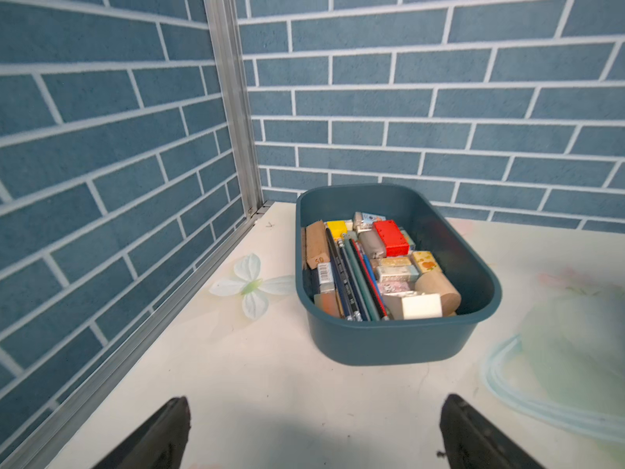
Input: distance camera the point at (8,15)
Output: around 21.5 cm
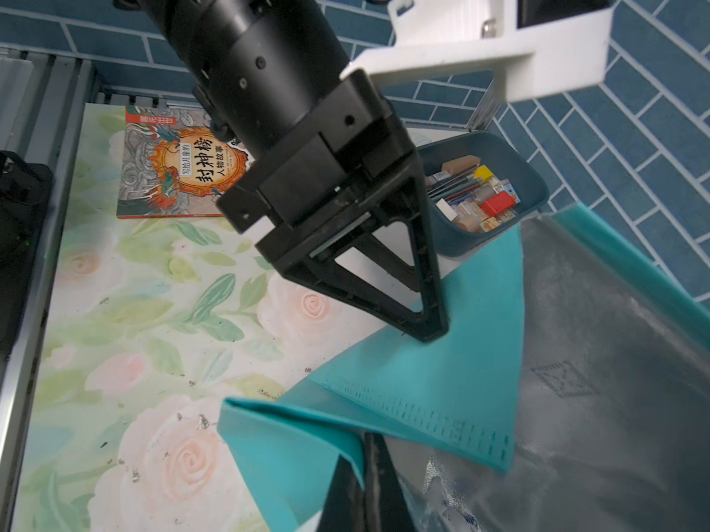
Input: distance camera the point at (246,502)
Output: around 24.5 cm
